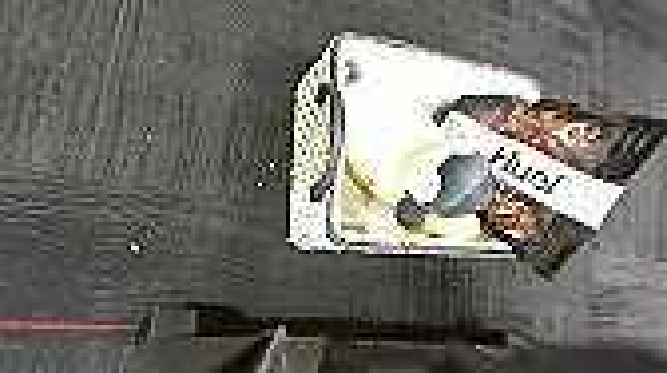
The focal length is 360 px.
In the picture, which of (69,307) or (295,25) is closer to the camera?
(69,307)

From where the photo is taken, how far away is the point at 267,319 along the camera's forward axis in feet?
1.850

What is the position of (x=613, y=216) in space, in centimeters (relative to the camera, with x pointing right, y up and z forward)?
(73.9, -5.1, 91.9)

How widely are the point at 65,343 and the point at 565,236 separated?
676 millimetres

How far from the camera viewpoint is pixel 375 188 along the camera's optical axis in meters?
0.552

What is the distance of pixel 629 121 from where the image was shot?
0.468 meters

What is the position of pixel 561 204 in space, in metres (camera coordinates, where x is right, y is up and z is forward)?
(0.325, -0.011, 0.495)

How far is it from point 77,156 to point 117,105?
9.0 centimetres

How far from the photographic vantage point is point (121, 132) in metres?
0.509

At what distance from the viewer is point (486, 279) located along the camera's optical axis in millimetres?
741

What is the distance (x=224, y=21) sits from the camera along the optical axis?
22.97 inches

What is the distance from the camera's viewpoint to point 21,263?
450 millimetres

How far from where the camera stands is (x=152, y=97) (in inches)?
20.87

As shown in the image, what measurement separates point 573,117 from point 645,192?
0.705m

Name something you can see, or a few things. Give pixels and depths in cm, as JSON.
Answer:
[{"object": "basket", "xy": [311, 160], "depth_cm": 51.4}, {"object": "dark cap", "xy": [450, 184], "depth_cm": 42.8}, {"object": "white label", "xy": [557, 172], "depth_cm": 51.0}]

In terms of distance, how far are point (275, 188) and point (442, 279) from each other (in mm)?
375

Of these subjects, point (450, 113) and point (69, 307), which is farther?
point (450, 113)
